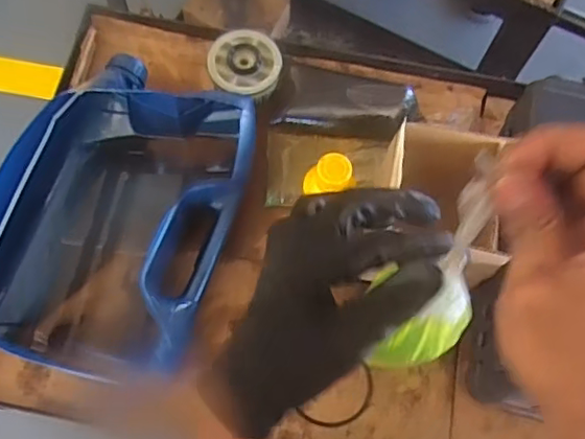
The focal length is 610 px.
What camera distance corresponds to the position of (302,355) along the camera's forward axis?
1.161 feet

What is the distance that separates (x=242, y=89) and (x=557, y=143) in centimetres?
44.1

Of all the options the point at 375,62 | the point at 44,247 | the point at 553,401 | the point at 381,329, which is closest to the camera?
the point at 553,401

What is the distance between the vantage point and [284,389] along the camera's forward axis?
1.167 feet

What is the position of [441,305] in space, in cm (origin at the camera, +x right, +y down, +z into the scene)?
(8.7, 5.1, 36.2)

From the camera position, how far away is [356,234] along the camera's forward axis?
377 millimetres

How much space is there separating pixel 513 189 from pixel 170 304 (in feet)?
1.176

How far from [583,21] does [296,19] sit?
1071 millimetres

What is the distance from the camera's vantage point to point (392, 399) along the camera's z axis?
61.3 cm

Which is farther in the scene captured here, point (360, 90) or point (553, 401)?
point (360, 90)

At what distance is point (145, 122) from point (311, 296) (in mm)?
420

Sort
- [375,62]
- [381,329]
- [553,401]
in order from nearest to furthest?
[553,401]
[381,329]
[375,62]

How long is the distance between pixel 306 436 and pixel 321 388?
0.267m

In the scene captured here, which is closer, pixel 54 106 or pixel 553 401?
pixel 553 401

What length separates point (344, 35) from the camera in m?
1.646

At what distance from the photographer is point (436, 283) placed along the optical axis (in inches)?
13.29

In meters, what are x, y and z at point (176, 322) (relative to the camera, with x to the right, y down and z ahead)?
(-0.105, 0.093, 0.548)

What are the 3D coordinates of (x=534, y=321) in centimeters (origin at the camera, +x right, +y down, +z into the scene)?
(10.5, 4.4, 26.8)

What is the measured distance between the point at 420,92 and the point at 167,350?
0.422 metres

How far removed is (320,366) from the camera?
0.355 metres

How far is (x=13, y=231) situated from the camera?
0.605 meters

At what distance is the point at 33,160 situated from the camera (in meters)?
0.624
